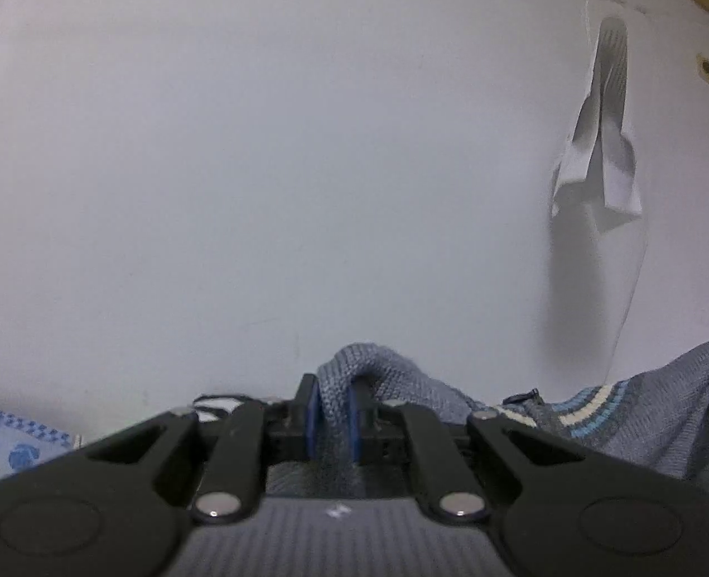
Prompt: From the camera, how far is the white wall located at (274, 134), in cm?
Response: about 71.2 cm

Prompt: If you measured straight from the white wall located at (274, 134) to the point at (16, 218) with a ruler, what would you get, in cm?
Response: about 58.8 cm

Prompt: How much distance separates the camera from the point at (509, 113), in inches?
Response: about 30.0 in

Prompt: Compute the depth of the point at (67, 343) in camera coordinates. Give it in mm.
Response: about 719 mm

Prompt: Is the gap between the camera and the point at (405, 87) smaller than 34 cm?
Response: no

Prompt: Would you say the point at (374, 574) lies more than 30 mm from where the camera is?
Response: yes

